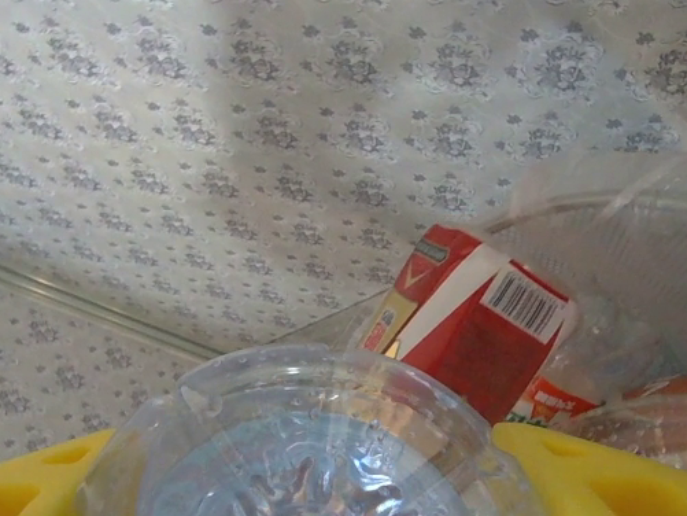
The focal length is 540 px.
<question>Which has the lower depth value, point <492, 55> or point <166, 166>?
A: point <166, 166>
B: point <492, 55></question>
<answer>B</answer>
<question>What distance separates point <536, 107> from point <313, 303>?
A: 46.3 cm
B: 80.3 cm</question>
<answer>A</answer>
<question>Compute the depth of point <313, 303> in camera coordinates.
A: 149.3 cm
B: 83.7 cm</question>
<answer>B</answer>
